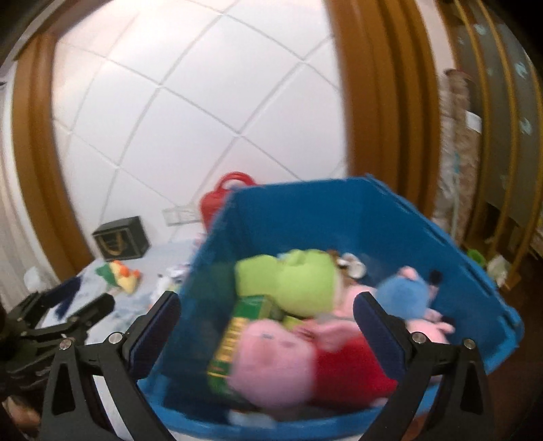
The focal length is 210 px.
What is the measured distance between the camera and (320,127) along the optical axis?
2.549 ft

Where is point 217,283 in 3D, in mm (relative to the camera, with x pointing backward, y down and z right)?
(-320, 83, -79)

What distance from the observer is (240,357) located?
19.5cm

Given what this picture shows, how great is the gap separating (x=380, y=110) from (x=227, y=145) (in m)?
0.63

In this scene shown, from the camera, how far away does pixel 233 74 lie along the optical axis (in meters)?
0.65

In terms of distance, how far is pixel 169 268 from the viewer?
786 mm

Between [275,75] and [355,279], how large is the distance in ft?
2.63

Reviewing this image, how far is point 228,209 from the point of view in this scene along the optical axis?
0.46m

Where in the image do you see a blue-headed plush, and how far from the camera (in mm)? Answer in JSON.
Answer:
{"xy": [407, 292], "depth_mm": 257}

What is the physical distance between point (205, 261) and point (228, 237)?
12.6 centimetres

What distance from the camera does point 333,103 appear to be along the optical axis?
73.0 centimetres

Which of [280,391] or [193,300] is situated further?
[193,300]

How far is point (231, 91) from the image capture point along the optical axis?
688 millimetres

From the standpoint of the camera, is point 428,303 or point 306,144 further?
point 306,144

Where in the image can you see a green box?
(238, 336)

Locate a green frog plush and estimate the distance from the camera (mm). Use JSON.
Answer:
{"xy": [288, 278], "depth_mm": 368}

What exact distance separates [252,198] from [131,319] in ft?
1.86

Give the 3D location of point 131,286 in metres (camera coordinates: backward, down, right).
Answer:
(-0.649, 0.208, -0.514)

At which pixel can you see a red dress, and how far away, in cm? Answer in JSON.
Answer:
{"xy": [352, 371], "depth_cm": 15.8}

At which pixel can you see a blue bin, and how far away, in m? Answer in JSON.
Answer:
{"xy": [339, 217], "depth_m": 0.615}

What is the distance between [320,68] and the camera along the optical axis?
25.61 inches

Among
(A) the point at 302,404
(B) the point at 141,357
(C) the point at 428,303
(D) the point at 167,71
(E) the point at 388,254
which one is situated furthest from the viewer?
(D) the point at 167,71
